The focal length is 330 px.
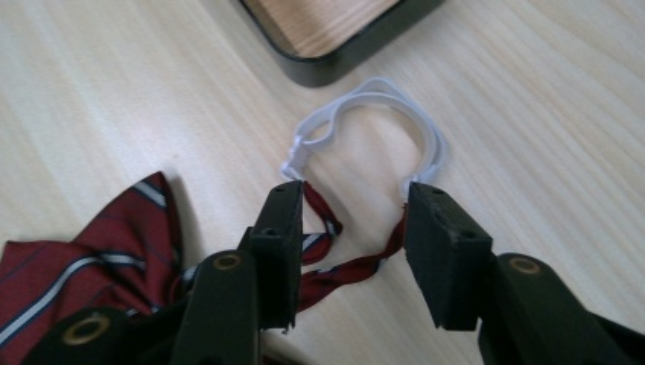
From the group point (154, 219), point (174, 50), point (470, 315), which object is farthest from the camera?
point (174, 50)

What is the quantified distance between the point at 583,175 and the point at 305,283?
13.6cm

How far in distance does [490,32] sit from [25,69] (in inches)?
9.25

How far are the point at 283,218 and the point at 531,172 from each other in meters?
0.128

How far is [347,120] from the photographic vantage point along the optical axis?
0.517 ft

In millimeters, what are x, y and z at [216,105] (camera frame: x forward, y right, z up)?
(162, -52, 38)

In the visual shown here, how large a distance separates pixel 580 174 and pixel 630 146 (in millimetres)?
26

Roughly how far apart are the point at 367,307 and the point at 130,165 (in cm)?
13.2

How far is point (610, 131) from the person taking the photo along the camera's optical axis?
0.494 ft

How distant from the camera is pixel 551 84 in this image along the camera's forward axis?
0.154m

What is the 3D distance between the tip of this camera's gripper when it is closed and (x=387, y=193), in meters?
0.046

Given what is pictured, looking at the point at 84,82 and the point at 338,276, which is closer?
the point at 338,276

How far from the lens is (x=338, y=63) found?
0.453ft

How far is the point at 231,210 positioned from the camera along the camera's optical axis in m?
0.156

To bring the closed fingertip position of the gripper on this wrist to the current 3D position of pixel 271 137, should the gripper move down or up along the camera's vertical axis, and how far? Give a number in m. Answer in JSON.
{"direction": "up", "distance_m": 0.028}

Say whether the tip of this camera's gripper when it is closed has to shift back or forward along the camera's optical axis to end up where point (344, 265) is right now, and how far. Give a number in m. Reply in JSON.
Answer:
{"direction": "forward", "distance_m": 0.035}

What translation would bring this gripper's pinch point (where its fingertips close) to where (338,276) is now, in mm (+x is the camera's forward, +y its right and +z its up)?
(34, -2, -35)

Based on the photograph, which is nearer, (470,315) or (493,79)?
(470,315)

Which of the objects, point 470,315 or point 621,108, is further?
point 621,108

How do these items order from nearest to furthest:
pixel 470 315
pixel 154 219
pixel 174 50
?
pixel 470 315, pixel 154 219, pixel 174 50

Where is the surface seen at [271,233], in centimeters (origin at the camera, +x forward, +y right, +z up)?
(7.4, -1.1, -1.1)

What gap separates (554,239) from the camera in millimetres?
148

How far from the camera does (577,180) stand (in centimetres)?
15.0

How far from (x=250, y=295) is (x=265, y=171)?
10.3 centimetres

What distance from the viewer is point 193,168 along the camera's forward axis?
159 mm

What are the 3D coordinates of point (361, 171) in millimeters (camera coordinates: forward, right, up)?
(155, 18, 5)

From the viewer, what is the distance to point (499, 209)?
150 mm
